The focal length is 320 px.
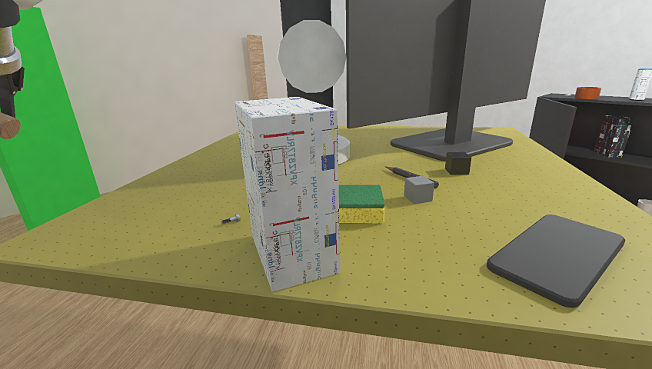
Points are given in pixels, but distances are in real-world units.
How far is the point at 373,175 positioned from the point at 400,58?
0.209 meters

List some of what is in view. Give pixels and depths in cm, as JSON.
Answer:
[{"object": "cube", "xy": [457, 163], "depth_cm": 51.1}, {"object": "monitor", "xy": [438, 65], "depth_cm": 59.9}, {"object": "box", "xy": [291, 187], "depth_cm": 24.5}]

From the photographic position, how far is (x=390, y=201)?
0.435 metres

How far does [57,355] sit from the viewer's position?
1.223 m

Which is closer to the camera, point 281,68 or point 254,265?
point 254,265

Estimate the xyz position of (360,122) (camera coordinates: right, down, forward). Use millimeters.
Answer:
(60, -105, 542)

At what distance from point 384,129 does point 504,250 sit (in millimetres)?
587

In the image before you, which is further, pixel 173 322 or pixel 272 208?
pixel 173 322

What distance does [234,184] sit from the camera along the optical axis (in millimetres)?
513

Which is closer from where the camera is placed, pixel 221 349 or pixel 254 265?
pixel 254 265

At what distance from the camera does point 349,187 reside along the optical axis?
0.412m

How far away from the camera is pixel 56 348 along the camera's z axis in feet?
4.112

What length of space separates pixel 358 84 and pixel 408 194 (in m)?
0.203

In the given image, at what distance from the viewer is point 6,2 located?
0.406 m

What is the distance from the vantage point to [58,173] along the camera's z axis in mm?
2093

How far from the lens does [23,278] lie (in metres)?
0.332

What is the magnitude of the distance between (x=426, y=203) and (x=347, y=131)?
455mm

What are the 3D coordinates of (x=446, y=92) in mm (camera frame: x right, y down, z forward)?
(239, -182, 632)
